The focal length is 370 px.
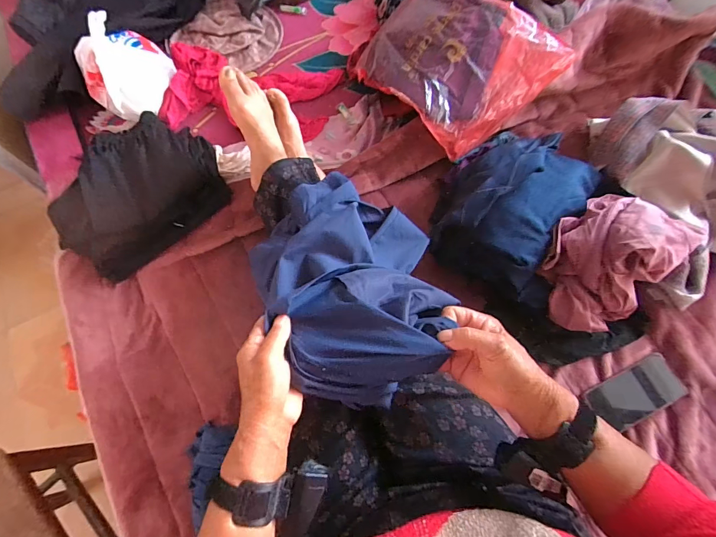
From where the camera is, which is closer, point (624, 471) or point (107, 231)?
point (624, 471)

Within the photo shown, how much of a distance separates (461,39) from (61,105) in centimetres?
91.9

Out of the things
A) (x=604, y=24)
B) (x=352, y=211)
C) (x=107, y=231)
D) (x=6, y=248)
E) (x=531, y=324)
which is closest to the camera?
(x=352, y=211)

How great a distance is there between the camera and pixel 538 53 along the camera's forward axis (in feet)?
2.314

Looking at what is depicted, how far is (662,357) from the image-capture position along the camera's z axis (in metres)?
0.641

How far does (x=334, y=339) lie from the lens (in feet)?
1.273

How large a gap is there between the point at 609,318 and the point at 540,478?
37.6cm

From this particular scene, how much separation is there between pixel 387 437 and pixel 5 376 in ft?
4.760

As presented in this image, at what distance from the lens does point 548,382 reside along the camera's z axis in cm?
36.9

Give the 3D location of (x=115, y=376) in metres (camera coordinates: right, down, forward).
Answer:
(-0.422, 0.187, 0.640)

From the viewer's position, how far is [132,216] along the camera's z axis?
70.6cm

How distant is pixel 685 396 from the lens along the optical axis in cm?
62.8

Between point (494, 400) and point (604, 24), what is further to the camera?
point (604, 24)

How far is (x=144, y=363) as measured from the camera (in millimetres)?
653

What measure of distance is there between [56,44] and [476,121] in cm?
103.6

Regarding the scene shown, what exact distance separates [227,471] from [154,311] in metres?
0.451

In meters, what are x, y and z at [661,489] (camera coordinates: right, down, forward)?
(0.273, 0.199, 0.332)

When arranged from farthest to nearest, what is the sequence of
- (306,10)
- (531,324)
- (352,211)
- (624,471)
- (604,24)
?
(306,10)
(604,24)
(531,324)
(352,211)
(624,471)

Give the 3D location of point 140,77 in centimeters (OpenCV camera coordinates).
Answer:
(-47.9, -42.2, 81.2)

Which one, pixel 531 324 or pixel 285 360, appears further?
pixel 531 324

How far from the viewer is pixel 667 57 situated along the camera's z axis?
803 mm

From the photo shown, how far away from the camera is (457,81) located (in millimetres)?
703

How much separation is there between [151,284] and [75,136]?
1.536ft
